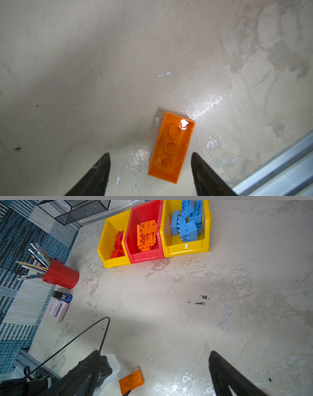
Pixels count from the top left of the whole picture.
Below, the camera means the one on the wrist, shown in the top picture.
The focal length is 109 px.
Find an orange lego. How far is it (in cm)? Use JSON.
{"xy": [171, 149], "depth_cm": 11.2}
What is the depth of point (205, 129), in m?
0.12
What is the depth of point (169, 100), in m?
0.12
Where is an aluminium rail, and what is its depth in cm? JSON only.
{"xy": [280, 169], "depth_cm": 12.3}
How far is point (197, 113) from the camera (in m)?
0.12
